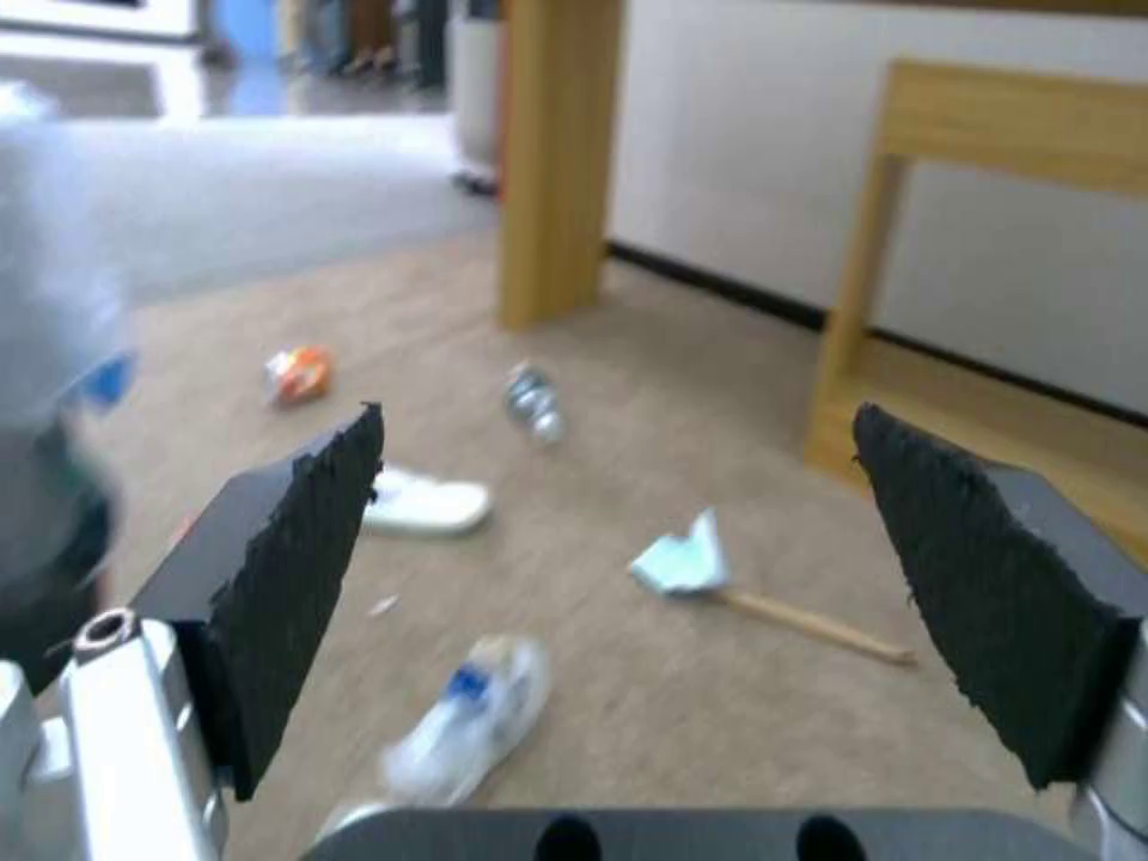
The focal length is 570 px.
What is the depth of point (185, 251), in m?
1.537
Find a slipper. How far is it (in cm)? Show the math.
Position in the image: (416, 504)
Endpoints: (422, 534), (433, 479)
Apparent span = √((433 - 422)² + (534 - 479)²) = 56 px
True span ≈ 7.3 cm
Distance = focal length · true span / apparent span = 570 · 7.3 / 56 = 74.3 cm
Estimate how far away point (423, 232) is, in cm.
190.6
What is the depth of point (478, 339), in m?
1.273
